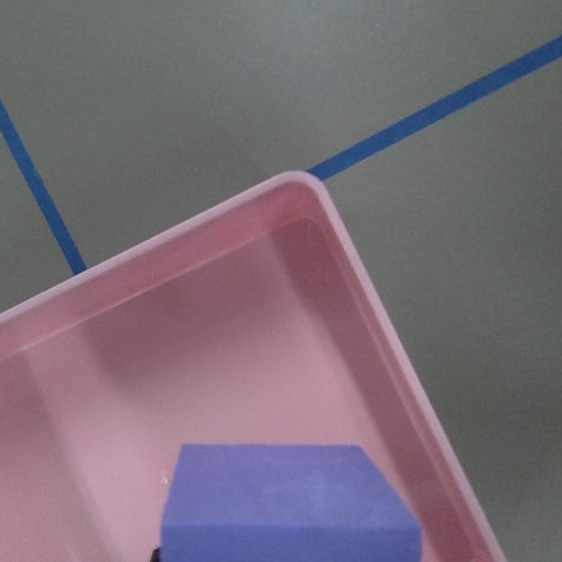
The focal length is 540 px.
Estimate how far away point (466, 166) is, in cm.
28.2
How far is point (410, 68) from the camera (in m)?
0.285
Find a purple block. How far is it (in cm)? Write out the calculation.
Location: (288, 502)
Endpoints: (166, 503), (405, 503)
Apparent size = 405 - 166 = 239 px
Actual size ≈ 5.0 cm
Distance = focal length × actual size / apparent size = 540 × 5.0 / 239 = 11.3 cm
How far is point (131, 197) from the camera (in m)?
0.315
